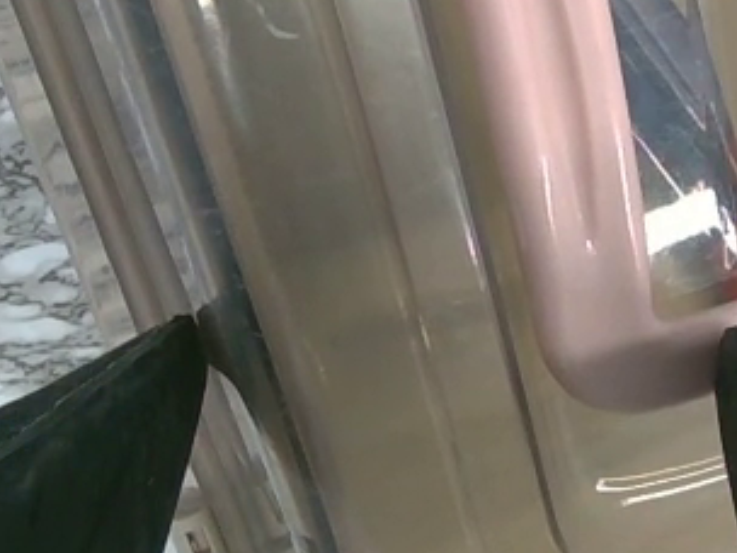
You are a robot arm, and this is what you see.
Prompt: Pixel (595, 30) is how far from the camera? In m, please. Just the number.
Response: 0.123

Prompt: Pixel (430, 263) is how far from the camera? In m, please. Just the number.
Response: 0.137

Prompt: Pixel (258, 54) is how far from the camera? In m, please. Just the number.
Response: 0.125

